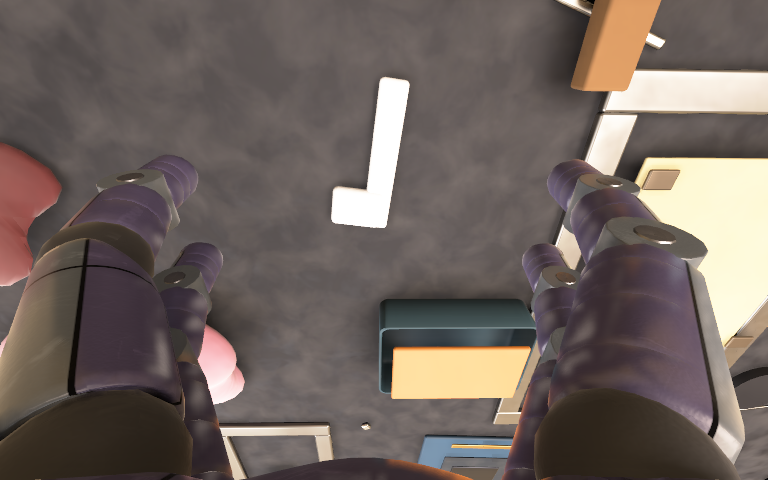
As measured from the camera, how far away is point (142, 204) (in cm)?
9.8

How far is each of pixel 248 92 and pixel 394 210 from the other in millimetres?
168

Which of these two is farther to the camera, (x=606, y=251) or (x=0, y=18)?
(x=0, y=18)

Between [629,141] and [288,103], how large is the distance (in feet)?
1.03

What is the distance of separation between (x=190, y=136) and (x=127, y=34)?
81 mm

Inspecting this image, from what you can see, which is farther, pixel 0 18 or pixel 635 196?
pixel 0 18

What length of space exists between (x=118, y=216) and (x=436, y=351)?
31.2cm

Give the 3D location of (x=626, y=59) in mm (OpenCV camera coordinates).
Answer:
(176, -131, 228)

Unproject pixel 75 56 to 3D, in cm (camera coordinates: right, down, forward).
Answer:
(-24.5, -14.6, 25.1)

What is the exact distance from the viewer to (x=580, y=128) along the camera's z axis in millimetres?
287

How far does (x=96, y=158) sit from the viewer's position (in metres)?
0.29

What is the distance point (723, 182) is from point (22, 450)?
1.486 feet

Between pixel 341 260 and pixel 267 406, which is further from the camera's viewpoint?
pixel 267 406

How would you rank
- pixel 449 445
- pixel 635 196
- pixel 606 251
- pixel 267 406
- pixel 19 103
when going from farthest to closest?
1. pixel 449 445
2. pixel 267 406
3. pixel 19 103
4. pixel 635 196
5. pixel 606 251

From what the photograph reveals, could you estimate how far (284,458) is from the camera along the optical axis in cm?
58.7

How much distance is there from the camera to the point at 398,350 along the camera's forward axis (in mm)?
339

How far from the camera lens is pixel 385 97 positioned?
26.3 cm

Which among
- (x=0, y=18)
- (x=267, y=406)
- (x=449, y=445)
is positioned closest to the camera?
(x=0, y=18)

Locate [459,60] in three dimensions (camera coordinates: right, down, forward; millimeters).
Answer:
(62, -146, 257)

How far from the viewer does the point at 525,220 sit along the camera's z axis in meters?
0.34

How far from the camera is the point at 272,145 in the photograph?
0.29 metres

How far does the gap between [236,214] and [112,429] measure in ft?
1.03

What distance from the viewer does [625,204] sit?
0.10 m
